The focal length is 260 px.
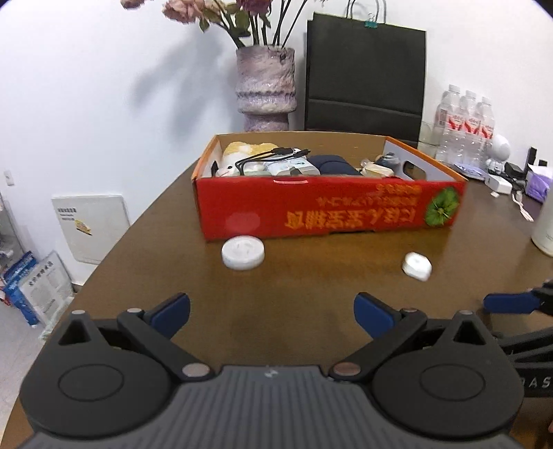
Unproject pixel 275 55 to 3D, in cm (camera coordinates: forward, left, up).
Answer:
(41.8, -0.5, 34.2)

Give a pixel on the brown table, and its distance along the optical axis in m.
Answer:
(294, 294), 0.208 m

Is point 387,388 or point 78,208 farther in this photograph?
point 78,208

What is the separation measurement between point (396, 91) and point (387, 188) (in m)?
0.343

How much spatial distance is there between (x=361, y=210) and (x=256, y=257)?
12.0cm

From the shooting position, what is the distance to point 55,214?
0.824m

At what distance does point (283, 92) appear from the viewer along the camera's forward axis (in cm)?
46.7

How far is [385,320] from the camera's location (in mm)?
102

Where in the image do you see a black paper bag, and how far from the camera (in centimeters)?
(365, 73), 43.4 centimeters

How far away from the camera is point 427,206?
0.268 metres

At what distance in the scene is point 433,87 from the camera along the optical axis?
1.655 feet

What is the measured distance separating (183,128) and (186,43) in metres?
0.241

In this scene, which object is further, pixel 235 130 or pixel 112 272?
pixel 235 130

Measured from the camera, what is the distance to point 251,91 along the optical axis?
46.1 cm

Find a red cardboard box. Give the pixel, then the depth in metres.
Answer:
(328, 207), 0.256 metres

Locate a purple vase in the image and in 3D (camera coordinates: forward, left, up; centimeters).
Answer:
(265, 88), at (45.3, 1.6, 28.0)

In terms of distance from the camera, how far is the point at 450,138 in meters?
0.528

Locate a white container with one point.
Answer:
(544, 225)

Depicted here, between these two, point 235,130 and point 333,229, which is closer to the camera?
point 333,229

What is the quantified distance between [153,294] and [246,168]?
0.207 meters

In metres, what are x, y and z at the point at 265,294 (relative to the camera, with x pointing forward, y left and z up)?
(0.209, 0.007, -0.052)

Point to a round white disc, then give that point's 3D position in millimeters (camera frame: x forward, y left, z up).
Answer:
[243,256], at (235, 28, -23)

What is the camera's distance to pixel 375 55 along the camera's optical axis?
410 mm
